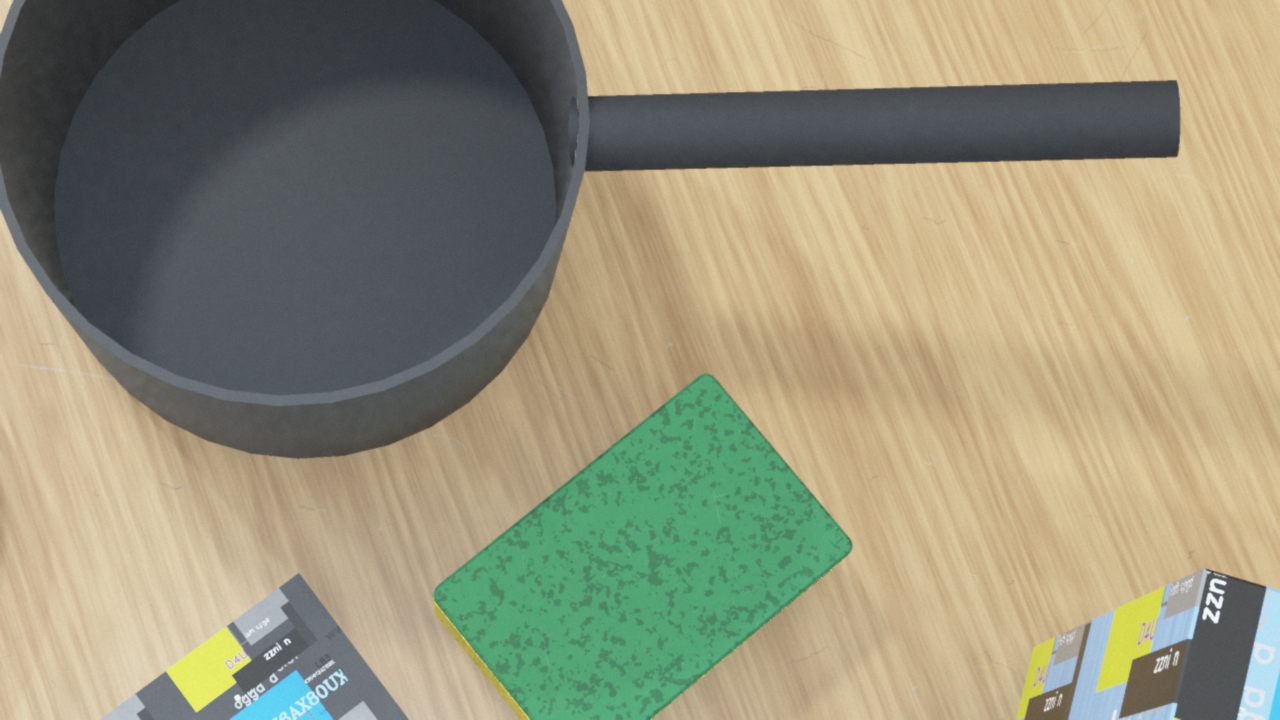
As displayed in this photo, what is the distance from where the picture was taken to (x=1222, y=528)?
0.802 m

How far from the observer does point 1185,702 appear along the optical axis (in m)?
0.604

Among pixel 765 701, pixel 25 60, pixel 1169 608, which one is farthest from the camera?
pixel 765 701

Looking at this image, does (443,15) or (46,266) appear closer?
(46,266)

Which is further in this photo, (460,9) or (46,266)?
(460,9)

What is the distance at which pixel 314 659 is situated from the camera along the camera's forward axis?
736 millimetres

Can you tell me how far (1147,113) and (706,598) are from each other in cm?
19.1

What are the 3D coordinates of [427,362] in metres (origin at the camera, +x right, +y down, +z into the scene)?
(-0.059, 0.001, 0.697)

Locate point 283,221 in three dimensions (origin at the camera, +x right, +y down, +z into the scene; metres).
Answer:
(-0.113, -0.044, 0.796)

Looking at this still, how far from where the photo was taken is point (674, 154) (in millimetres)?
716

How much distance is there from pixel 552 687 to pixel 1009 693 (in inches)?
5.90

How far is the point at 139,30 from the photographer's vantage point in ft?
2.645

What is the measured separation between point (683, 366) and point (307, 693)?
0.161 meters

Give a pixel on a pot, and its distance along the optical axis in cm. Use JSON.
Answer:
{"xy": [393, 188], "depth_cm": 80.1}

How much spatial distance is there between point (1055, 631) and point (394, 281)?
23.7 cm

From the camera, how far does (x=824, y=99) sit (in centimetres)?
71.1

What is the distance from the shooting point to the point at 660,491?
29.61 inches

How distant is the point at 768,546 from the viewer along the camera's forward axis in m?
0.751
